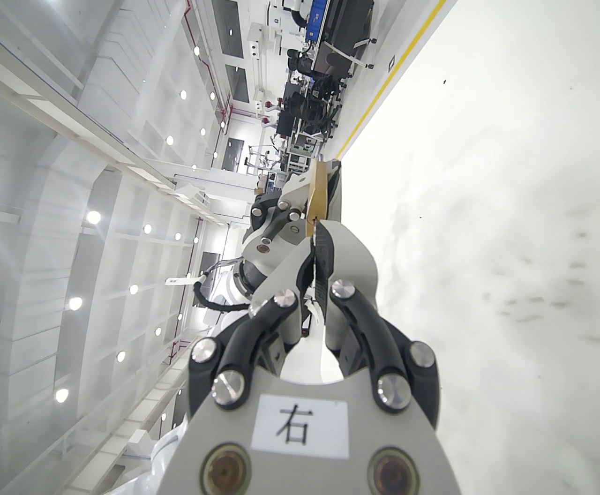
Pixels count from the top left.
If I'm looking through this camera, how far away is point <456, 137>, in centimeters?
About 22.1 cm
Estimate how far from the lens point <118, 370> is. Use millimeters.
About 3980 mm
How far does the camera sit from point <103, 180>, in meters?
About 3.223 m
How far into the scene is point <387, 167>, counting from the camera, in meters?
About 0.357 m
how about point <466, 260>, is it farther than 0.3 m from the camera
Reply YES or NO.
NO
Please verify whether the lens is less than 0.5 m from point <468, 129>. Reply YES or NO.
YES
